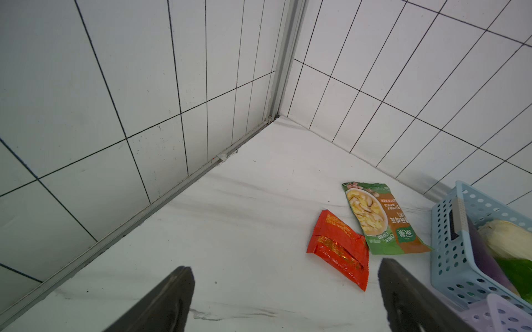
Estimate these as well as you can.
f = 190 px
Operator: Measure how far the red packet @ (339, 249) is from the gripper's fingertips. (Unit: cm)
Robot: around 21.8cm
